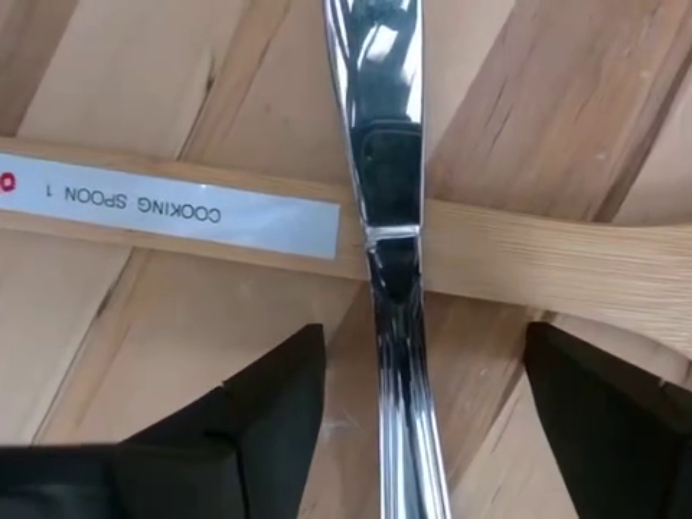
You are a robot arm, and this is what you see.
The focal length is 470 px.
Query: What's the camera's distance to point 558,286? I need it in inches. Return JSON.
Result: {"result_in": 3.9}
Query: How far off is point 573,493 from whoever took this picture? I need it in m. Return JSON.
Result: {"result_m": 0.083}
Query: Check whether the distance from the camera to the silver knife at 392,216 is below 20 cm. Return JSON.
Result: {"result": true}
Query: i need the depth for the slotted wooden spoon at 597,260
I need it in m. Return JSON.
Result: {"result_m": 0.096}
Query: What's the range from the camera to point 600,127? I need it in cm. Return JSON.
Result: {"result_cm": 10.3}
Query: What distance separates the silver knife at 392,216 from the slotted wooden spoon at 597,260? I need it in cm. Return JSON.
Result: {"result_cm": 4.5}
